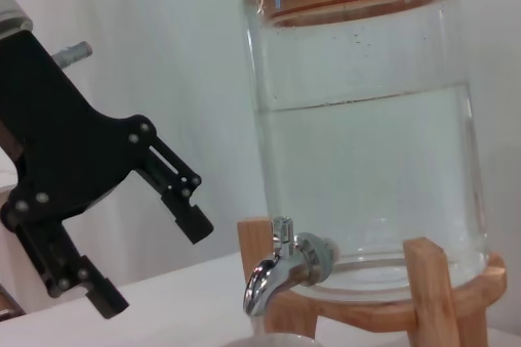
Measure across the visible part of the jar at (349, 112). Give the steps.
Physical size ≈ 14.2 cm
Edges: (257, 120), (469, 102)
Size in pixels = √((469 - 257)² + (120 - 102)²) = 213 px
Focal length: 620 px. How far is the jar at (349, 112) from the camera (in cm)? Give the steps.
Depth = focal length × physical size / size in pixels = 620 × 14.2 / 213 = 41.3 cm
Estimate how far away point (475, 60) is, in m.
0.549
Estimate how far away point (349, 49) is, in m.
0.388
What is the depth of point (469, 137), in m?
0.410
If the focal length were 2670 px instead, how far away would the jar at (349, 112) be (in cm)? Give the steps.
Depth = focal length × physical size / size in pixels = 2670 × 14.2 / 213 = 178.0 cm
